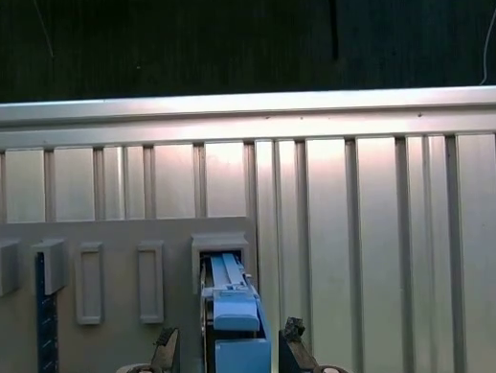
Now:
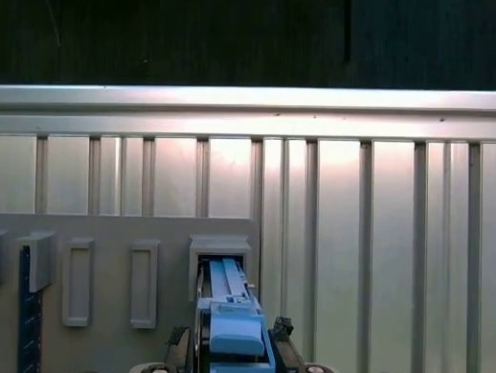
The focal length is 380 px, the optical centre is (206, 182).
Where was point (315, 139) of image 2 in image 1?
[303, 139]
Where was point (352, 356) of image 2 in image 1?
[348, 338]
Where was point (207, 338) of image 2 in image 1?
[211, 320]
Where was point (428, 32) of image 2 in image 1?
[413, 25]
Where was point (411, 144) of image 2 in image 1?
[391, 139]
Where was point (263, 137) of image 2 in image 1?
[255, 140]
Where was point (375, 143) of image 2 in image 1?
[359, 140]
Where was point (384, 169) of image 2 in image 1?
[367, 163]
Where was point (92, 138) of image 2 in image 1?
[95, 149]
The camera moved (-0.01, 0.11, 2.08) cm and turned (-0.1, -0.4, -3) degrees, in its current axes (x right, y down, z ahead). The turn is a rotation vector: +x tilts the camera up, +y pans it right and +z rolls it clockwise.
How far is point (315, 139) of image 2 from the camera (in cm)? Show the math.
In image 1: (303, 139)
Lens distortion: small
With the camera's turn undone = (303, 139) rotated by (0.1, 0.4, 3) degrees = (308, 143)
Shift in x = 308 - 315 = -7 px, too small to triangulate
Estimated depth ≈ 27.7 cm
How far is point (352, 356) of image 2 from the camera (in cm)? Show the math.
In image 1: (348, 338)
Lens distortion: small
With the camera's turn undone = (348, 338) rotated by (0.1, 0.4, 3) degrees = (343, 345)
Shift in y = 345 - 356 = -11 px
Pixels from centre = 345 - 182 = 163 px
Depth = (focal length · move down - pixels from centre · move ahead) / shift = (380 · 0.11 - 163 · 2.08) / (-11) = (41.8 - 339.04) / (-11) = -297.24 / (-11) = 27.0 cm
